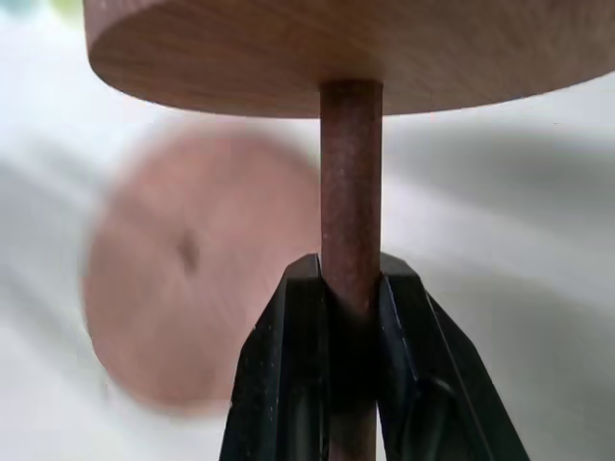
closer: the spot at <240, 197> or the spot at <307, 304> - the spot at <307, 304>
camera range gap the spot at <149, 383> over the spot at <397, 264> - 0.09 m
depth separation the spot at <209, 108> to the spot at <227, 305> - 0.07 m
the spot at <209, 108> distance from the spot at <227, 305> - 0.10 m
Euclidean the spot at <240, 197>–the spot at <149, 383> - 0.10 m
